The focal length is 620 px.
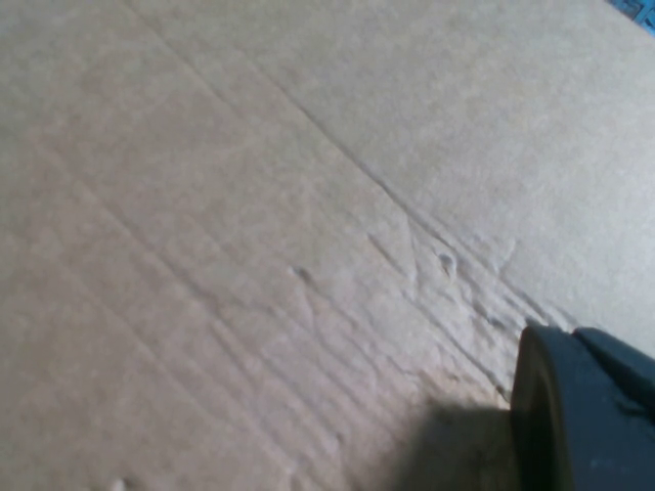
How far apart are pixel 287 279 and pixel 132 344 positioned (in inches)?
1.12

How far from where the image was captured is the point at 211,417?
9.5 centimetres

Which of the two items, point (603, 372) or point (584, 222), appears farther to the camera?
point (584, 222)

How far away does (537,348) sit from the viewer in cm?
10.2

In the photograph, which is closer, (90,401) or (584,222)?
(90,401)

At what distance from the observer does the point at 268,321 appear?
0.106m

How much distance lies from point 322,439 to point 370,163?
2.26 inches

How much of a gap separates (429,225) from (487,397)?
1.39 inches

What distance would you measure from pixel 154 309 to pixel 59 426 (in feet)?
0.071

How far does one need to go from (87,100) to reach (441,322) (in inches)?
3.04

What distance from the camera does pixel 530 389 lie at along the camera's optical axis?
0.099m

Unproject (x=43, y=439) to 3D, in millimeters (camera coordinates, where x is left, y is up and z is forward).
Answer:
(39, -26, 88)

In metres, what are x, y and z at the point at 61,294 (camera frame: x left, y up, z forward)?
(0.040, -0.006, 0.097)

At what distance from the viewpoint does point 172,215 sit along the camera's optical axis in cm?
10.9

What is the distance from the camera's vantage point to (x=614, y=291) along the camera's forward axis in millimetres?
131

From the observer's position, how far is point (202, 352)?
0.327 ft

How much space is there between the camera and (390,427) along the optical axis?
0.342 ft

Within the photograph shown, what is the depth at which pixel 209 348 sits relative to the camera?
10.0cm

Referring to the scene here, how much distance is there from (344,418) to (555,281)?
0.055 meters

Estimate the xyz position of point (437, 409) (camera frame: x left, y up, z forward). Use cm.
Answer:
(-2.0, -2.7, 10.8)
